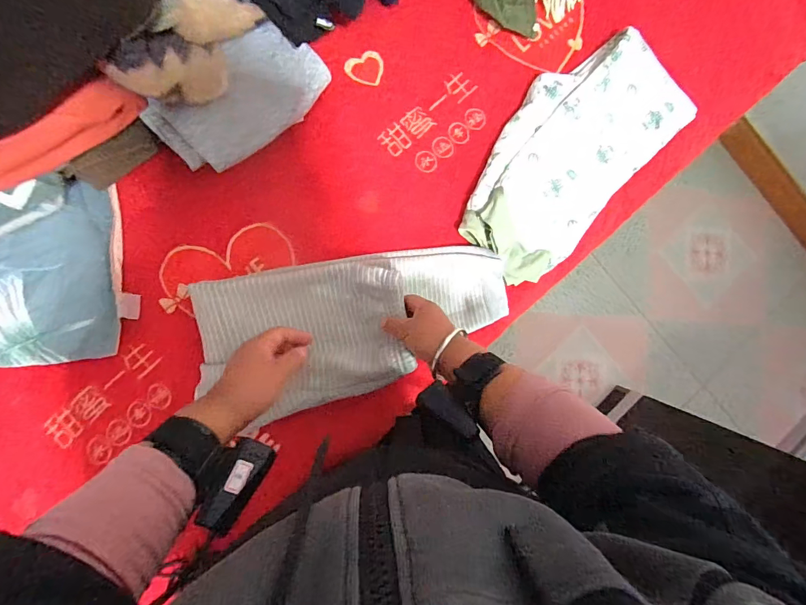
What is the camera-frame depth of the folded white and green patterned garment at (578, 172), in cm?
59.8
